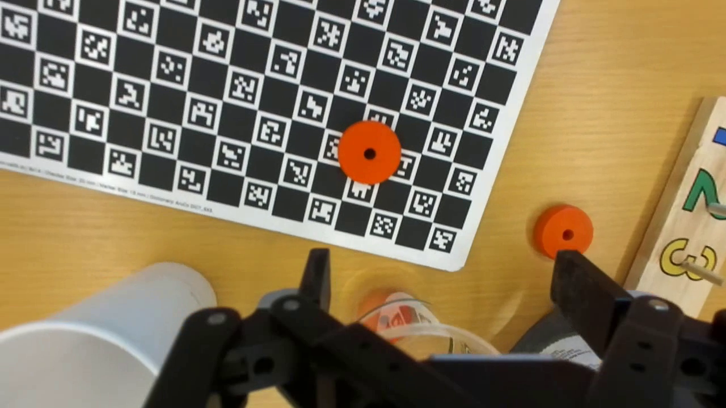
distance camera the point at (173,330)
About 19.7 cm from the camera.
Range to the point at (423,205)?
26.3 cm from the camera.
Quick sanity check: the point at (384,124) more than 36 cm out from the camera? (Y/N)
N
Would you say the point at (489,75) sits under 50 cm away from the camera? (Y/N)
Y
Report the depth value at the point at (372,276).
It's roughly 28.0 cm from the lens.
